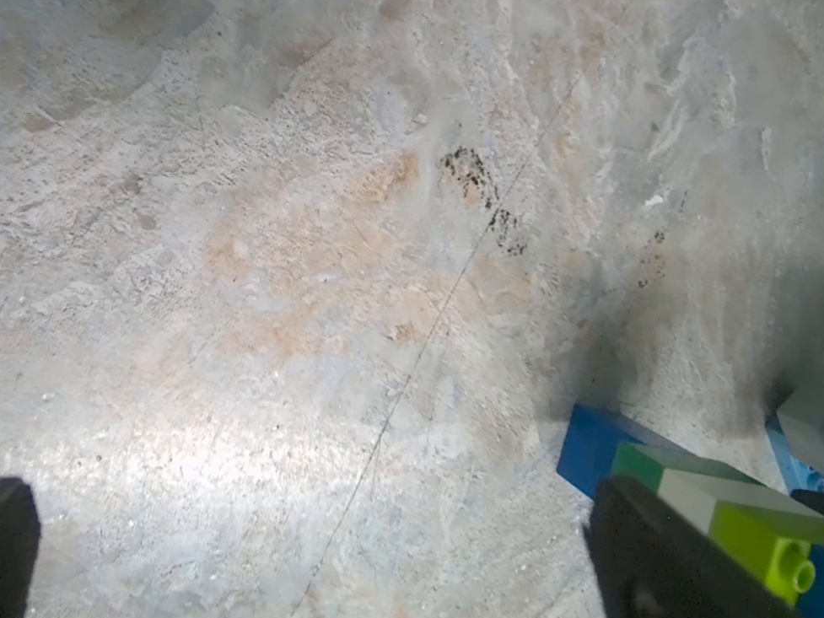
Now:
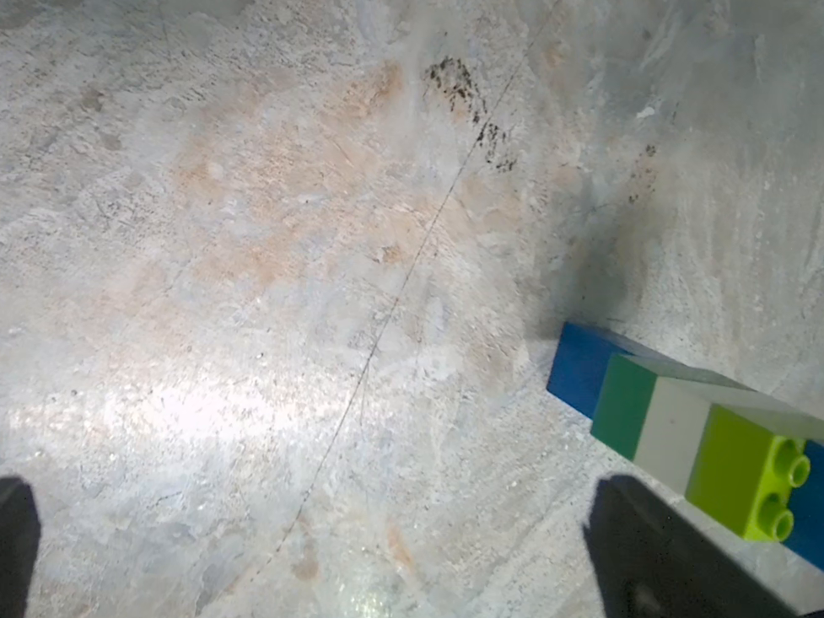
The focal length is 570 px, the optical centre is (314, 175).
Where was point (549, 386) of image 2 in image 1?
[559, 468]
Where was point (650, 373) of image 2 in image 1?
[657, 464]
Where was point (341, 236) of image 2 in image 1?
[357, 314]
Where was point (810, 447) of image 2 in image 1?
[815, 552]
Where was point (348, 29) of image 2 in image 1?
[369, 121]
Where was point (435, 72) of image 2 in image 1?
[450, 161]
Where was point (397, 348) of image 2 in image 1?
[408, 425]
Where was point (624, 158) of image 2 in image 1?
[633, 244]
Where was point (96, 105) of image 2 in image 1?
[135, 188]
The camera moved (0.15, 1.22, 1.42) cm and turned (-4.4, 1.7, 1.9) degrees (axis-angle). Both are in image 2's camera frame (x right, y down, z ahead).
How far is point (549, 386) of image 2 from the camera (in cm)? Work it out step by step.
Same point in image 1: (559, 468)
Lens distortion: small, but non-square pixels can throw off triangulation
Depth ≈ 26.3 cm
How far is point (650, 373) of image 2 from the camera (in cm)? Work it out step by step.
Same point in image 1: (657, 464)
Lens distortion: small, but non-square pixels can throw off triangulation
Depth ≈ 21.0 cm
